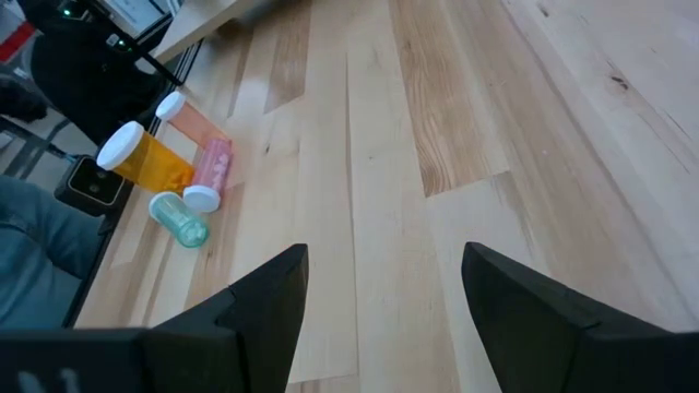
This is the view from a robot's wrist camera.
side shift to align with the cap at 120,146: 19.3 cm to the left
